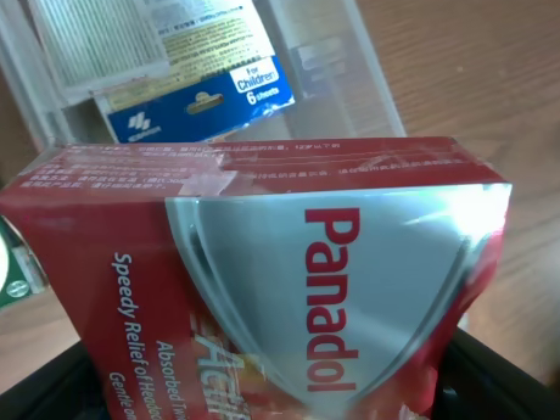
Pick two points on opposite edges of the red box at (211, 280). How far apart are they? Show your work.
Real size ≈ 7.1 cm
Opposite edges: (50, 283), (491, 276)
Size in pixels = √((491 − 50)² + (283 − 276)²) = 441 px
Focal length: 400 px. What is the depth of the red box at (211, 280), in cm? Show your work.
Depth = focal length × real size / size in pixels = 400 × 7.1 / 441 = 6.4 cm
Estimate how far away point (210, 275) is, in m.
0.06
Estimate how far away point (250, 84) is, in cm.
22.3
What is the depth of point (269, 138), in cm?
25.9
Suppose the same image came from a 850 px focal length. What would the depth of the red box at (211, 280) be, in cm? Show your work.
Depth = focal length × real size / size in pixels = 850 × 7.1 / 441 = 13.7 cm
